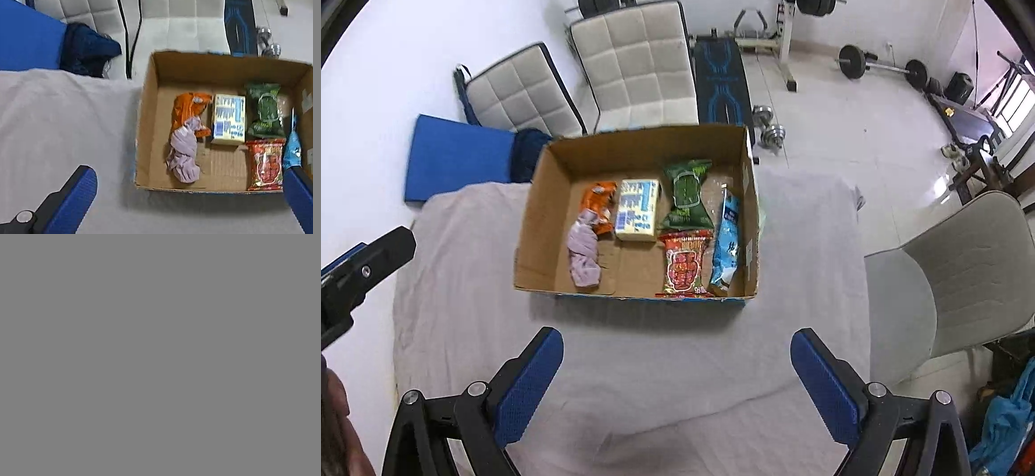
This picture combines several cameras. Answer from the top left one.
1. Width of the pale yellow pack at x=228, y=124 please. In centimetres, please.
6.5 cm wide.
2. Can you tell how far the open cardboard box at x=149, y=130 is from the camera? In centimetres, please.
It's roughly 43.3 cm from the lens.
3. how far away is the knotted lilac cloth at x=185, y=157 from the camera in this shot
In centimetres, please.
Approximately 40.3 cm.
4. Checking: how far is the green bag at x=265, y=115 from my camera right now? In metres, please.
I'd say 0.440 m.
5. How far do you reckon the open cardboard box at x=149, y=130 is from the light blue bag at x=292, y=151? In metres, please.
Close to 0.288 m.
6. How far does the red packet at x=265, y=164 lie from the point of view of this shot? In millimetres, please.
Around 414 mm.
